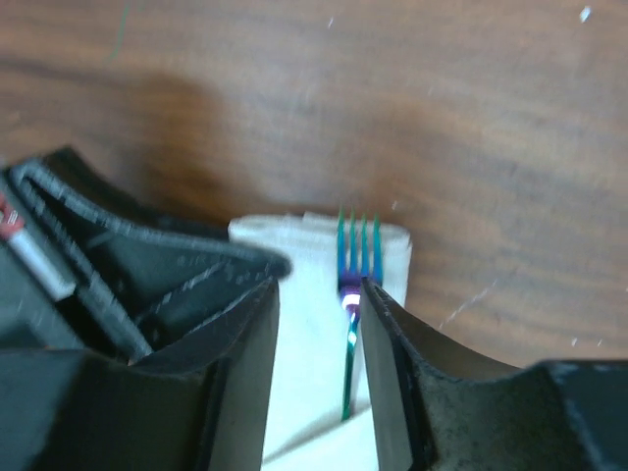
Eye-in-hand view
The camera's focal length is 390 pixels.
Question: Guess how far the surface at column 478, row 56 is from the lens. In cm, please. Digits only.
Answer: 17.6

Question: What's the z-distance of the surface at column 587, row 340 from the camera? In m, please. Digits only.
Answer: 0.200

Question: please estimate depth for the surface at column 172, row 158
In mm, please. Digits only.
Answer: 221

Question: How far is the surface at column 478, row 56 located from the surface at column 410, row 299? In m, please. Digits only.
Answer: 0.125

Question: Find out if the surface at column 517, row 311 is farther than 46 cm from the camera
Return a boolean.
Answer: False

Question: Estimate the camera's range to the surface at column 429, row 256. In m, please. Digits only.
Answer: 0.205

